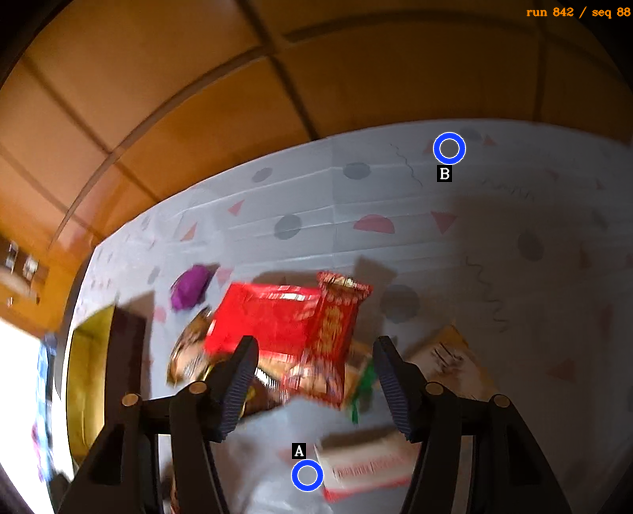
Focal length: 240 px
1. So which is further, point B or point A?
Point B is the farther one.
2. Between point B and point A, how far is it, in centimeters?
Estimated: 35.3 centimetres.
